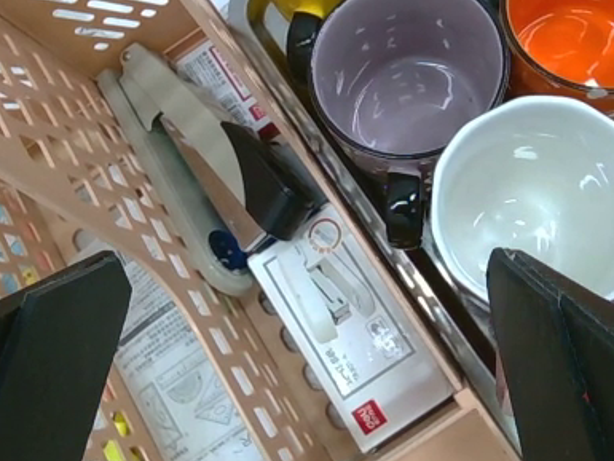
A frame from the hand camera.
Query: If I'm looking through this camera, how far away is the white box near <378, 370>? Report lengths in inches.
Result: 11.6 inches
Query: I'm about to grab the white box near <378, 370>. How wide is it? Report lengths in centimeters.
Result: 5.0 centimeters
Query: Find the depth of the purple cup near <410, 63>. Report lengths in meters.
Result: 0.353 meters
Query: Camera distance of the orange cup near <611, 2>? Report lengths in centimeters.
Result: 32.4 centimeters
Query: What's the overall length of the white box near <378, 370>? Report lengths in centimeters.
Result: 10.4 centimeters
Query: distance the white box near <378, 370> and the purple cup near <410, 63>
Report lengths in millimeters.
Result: 168 millimeters
